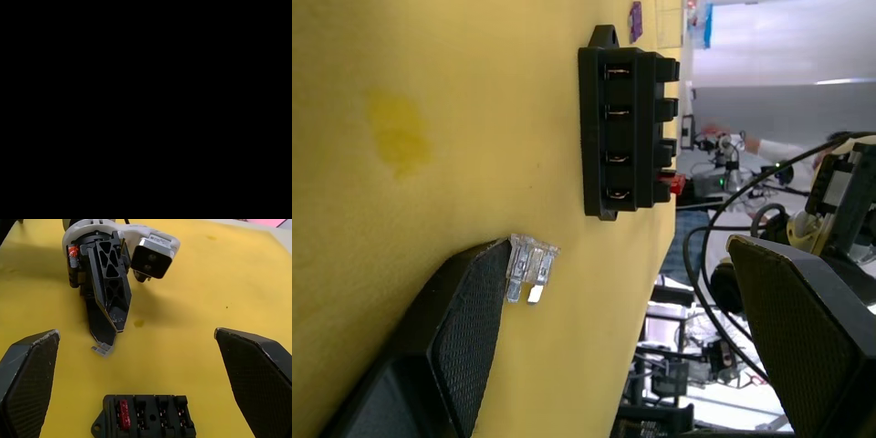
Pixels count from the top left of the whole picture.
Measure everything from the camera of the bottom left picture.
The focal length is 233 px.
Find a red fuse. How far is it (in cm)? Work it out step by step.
Position in the image: (122, 412)
Endpoints: (122, 399), (126, 430)
Apparent span = sqrt((126 - 122)^2 + (430 - 399)^2) = 31 px
Physical span ≈ 2.0 cm
Distance = focal length * physical span / apparent span = 233 * 2.0 / 31 = 15.0 cm
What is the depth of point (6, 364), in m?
0.067
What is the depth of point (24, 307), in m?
0.240
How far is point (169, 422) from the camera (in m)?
0.165
